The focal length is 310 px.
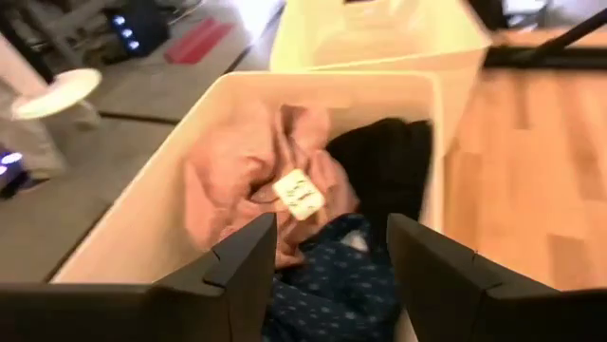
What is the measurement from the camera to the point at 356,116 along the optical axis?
1.335 ft

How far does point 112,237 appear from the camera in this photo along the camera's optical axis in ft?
0.979

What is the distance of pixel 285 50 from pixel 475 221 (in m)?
0.419

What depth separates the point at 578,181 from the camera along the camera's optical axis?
0.454 m

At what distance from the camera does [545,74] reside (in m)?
0.617

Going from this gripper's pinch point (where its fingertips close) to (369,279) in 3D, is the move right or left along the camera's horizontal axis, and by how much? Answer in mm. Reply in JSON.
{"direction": "right", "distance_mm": 44}

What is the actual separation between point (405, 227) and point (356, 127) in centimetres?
33.8

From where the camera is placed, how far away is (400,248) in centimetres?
9.2

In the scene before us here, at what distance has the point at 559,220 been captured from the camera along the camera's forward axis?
423mm

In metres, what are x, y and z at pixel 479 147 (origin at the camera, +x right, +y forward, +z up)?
(0.301, 0.531, 0.047)

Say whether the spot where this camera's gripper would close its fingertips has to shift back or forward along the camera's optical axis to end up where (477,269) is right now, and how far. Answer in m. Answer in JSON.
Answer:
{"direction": "back", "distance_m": 0.045}

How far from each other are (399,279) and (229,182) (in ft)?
0.885

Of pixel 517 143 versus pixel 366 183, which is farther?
pixel 517 143

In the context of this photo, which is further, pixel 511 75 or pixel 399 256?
pixel 511 75

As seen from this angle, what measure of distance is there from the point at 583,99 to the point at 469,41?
300 millimetres

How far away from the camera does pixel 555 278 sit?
37.8 cm

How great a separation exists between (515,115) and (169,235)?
0.612 m

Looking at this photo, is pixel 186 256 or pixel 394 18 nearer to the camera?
pixel 186 256

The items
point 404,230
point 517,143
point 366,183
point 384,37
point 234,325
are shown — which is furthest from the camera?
point 384,37

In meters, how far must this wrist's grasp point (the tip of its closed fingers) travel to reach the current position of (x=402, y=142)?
0.231

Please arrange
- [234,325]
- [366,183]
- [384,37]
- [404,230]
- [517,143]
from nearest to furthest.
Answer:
[234,325] < [404,230] < [366,183] < [517,143] < [384,37]

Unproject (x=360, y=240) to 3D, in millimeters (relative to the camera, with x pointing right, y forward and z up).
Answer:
(53, 302, -65)

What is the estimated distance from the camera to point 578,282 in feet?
1.219

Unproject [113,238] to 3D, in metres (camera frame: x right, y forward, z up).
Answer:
(-0.190, 0.300, -0.063)

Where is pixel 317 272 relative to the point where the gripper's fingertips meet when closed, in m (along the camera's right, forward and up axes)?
(0.000, 0.168, -0.069)

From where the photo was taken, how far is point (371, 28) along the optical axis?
0.717 metres

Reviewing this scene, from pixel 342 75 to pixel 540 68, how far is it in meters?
0.515
